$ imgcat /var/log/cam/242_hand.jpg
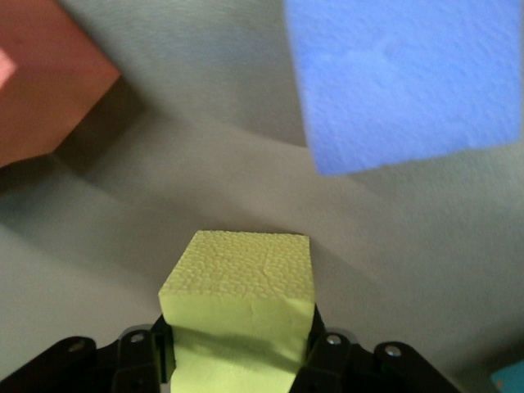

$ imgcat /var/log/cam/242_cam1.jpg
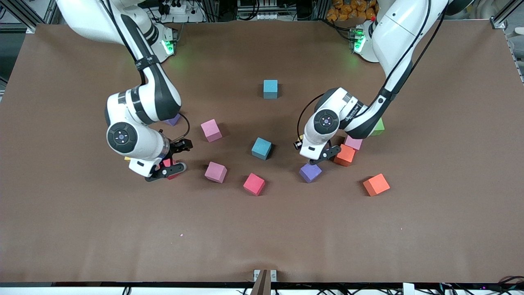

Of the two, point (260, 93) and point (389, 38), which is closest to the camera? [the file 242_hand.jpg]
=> It's point (389, 38).
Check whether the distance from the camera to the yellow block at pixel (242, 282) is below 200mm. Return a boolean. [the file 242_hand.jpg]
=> True
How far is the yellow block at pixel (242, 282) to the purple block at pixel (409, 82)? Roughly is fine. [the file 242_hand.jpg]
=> Around 108mm, point to point.
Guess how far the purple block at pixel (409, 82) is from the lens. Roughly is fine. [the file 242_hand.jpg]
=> About 133mm.
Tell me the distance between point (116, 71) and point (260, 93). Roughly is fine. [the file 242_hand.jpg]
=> ~69mm
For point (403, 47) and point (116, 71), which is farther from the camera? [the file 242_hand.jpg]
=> My answer is point (116, 71).
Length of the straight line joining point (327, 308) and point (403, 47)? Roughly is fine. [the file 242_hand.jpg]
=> They're about 137mm apart.
